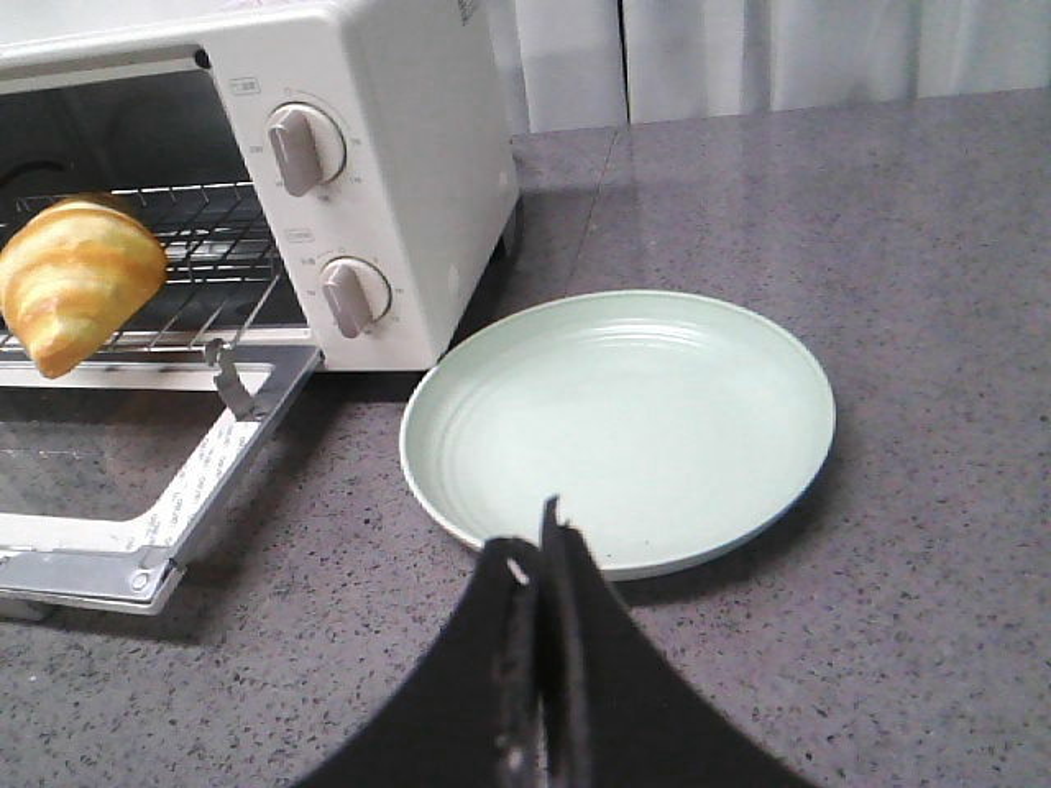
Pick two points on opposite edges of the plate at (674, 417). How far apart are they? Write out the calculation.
Real size ≈ 18.9 cm
Opposite edges: (401, 435), (831, 435)
Size in pixels = 831 − 401 = 430 px
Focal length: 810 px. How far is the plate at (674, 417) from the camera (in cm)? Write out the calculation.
Distance = focal length × real size ÷ size in pixels = 810 × 18.9 ÷ 430 = 35.6 cm
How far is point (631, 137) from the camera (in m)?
0.700
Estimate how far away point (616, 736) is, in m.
0.067
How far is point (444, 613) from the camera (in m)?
0.327
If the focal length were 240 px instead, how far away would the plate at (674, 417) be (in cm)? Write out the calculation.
Distance = focal length × real size ÷ size in pixels = 240 × 18.9 ÷ 430 = 10.5 cm
